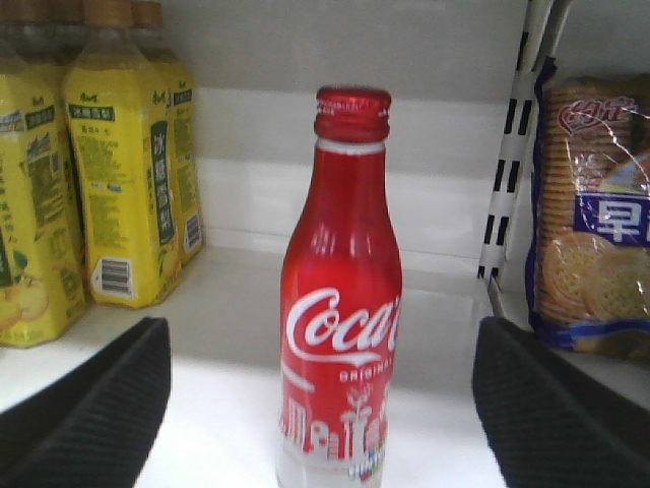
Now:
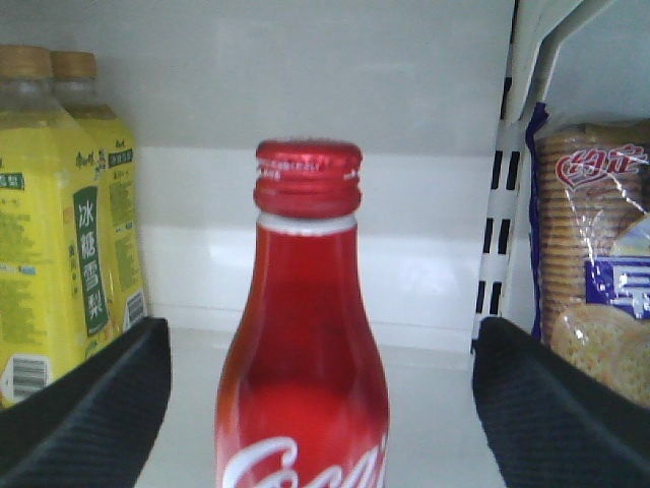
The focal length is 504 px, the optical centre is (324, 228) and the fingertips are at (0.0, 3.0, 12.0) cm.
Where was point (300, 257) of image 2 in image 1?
[345, 170]
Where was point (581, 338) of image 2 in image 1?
[567, 259]
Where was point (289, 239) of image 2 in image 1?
[338, 156]
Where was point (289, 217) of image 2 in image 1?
[339, 141]
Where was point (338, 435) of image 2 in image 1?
[366, 290]
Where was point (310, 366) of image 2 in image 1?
[349, 244]
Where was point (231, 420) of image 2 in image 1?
[294, 279]
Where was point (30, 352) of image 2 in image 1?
[116, 254]
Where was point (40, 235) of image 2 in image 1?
[125, 159]
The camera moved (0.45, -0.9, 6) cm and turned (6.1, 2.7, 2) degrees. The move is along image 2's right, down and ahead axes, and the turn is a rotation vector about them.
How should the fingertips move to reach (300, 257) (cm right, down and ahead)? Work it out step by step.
In image 1: (345, 170)
Lens distortion: small
Without the rotation = (345, 170) rotated by (-6.1, -2.7, -2) degrees = (320, 224)
Disparity in y = 224 - 257 = -33 px
Pixels from centre = 224 - 228 = -4 px
Depth = (focal length * move down - pixels from centre * move ahead) / disparity = (504 * (-0.9) - (-4) * 6) / (-33) = (-453.6 - (-24)) / (-33) = -429.6 / (-33) = 13.0 cm
Right of the camera = (x - centre x) * depth / focal length = (300 - 324) * 13.0 / 504 = -0.6 cm
Down from the camera = (y - centre y) * depth / focal length = (257 - 228) * 13.0 / 504 = 0.7 cm
Offset = (right, down, depth) - fingertips = (-0.6, 0.7, 13.0) - (0.0, 3.0, 12.0) = (-0.6, -2.3, 1.0) cm
Would the fingertips close on that exact spot? no
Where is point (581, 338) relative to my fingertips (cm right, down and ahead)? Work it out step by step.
In image 1: (567, 259)
Lens distortion: small
Without the rotation = (567, 259) rotated by (-6.1, -2.7, -2) degrees = (543, 304)
Disparity in x = 543 - 581 = -38 px
Pixels from centre = 543 - 324 = 219 px
Depth = (focal length * move right - pixels from centre * move ahead) / disparity = (504 * 0.45 - 219 * 6) / (-38) = (226.8 - 1314) / (-38) = -1087.2 / (-38) = 28.6 cm
Right of the camera ≈ 14.4 cm
Down from the camera ≈ 6.1 cm
Offset = (right, down, depth) - fingertips = (14.4, 6.1, 28.6) - (0.0, 3.0, 12.0) = (14.4, 3.1, 16.6) cm
Would the fingertips close on that exact spot? no
